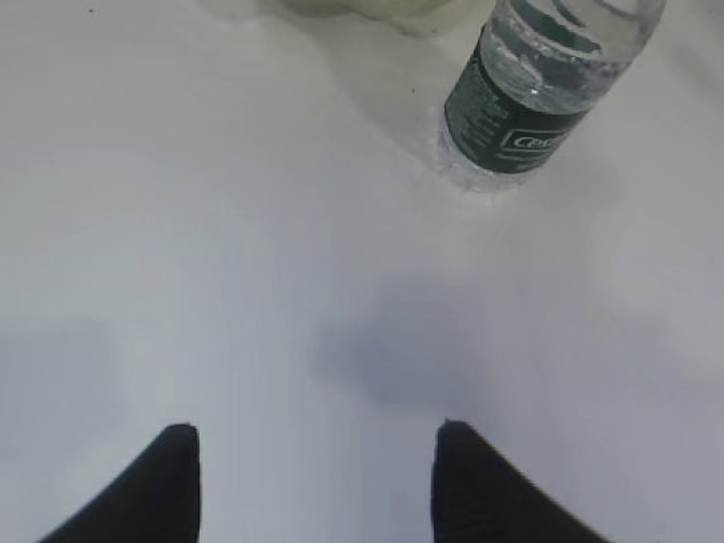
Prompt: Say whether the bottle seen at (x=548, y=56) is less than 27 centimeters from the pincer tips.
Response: Yep

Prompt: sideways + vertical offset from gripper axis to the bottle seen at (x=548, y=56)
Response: Right: 9.1 centimeters, up: 6.9 centimeters

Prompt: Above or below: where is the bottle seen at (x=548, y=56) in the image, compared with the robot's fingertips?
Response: Above

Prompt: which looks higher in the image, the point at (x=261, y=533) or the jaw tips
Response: The jaw tips

